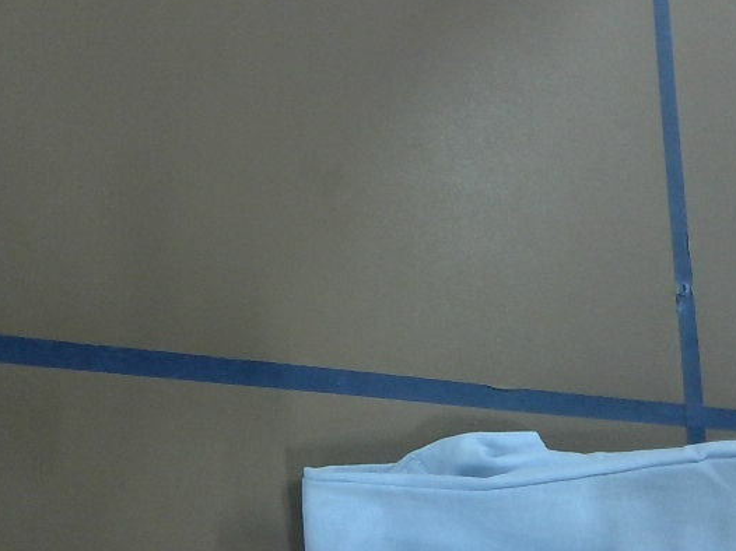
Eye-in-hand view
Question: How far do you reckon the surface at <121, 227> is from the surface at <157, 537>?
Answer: It comes to 4.6 inches.

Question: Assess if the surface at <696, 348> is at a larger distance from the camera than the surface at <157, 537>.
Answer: Yes.

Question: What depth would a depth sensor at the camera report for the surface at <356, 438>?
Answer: About 10.1 inches.

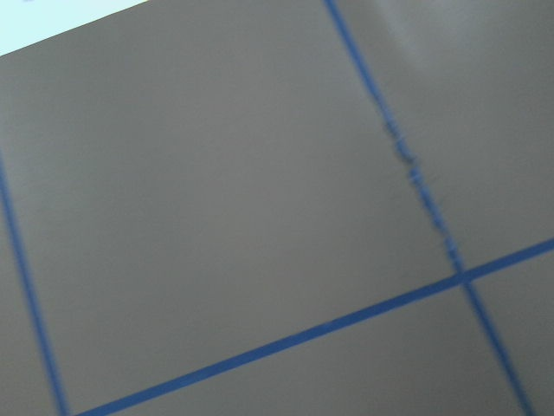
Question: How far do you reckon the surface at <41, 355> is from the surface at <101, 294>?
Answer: It comes to 3.2 inches.

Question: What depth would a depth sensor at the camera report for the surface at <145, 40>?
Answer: About 17.7 inches.

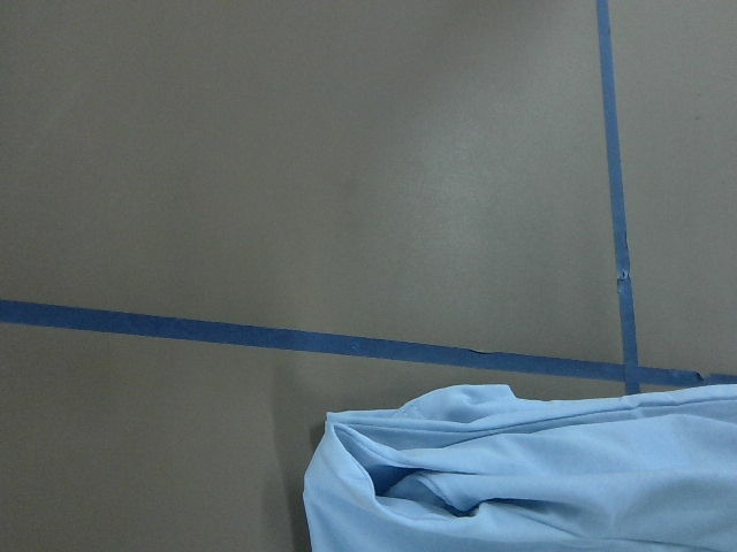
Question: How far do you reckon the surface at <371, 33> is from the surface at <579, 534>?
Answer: It comes to 11.7 inches.

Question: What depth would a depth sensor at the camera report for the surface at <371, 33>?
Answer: About 12.9 inches.

